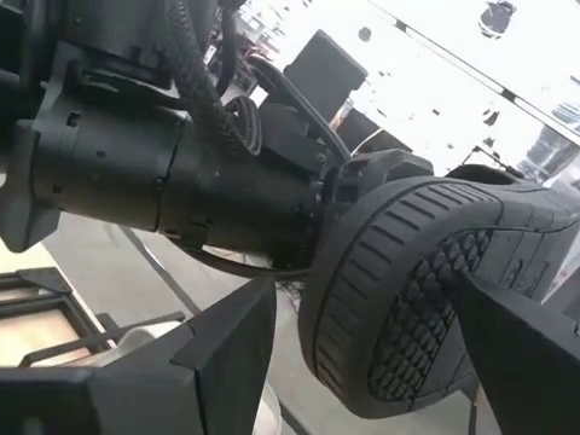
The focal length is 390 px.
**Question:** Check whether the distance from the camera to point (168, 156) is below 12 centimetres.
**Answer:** No.

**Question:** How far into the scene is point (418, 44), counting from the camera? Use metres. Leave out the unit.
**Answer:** 3.670

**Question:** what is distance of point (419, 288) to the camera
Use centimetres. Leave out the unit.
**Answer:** 10.3

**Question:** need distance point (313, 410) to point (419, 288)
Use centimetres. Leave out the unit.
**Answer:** 235.2

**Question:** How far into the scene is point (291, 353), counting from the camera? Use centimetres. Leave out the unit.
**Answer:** 256.1

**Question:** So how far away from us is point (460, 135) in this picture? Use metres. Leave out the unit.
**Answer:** 3.651

